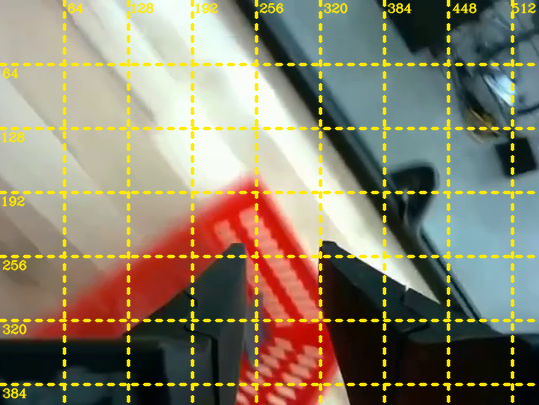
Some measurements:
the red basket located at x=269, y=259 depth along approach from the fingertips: 12.0cm
